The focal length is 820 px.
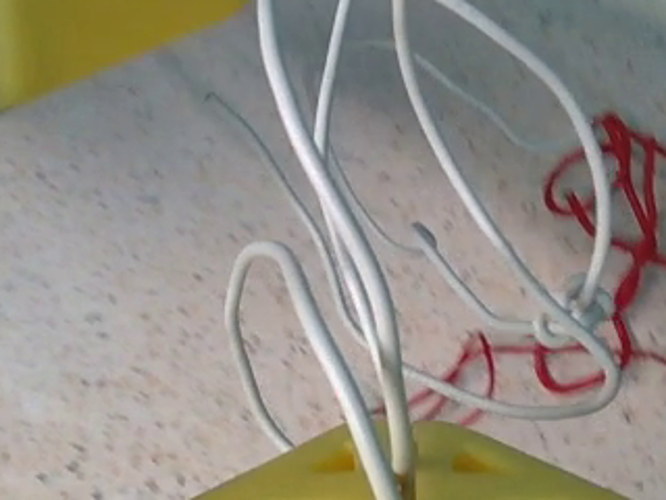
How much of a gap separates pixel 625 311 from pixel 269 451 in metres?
0.126

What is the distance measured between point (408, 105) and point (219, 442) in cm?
14.5

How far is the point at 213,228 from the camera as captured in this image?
33.4 cm

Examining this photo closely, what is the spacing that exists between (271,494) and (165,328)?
0.252 metres

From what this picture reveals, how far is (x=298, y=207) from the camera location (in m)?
0.321

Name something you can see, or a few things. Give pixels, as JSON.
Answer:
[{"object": "white cable", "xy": [398, 432]}]

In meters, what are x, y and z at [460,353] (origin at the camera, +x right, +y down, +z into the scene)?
(0.043, 0.034, 0.272)

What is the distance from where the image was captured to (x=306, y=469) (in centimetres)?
8.1

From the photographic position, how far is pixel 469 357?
0.885 ft

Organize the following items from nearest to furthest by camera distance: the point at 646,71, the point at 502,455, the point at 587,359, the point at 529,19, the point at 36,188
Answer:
1. the point at 502,455
2. the point at 587,359
3. the point at 646,71
4. the point at 529,19
5. the point at 36,188

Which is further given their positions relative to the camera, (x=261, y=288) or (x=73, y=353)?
(x=73, y=353)

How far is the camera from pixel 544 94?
11.91 inches

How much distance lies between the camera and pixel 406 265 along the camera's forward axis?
0.293 metres

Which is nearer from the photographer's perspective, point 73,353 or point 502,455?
point 502,455

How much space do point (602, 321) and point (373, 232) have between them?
0.296ft

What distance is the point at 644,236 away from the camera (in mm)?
263

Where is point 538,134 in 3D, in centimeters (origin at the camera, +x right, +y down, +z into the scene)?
(7.6, -4.3, 29.6)

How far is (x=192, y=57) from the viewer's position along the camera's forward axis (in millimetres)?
384
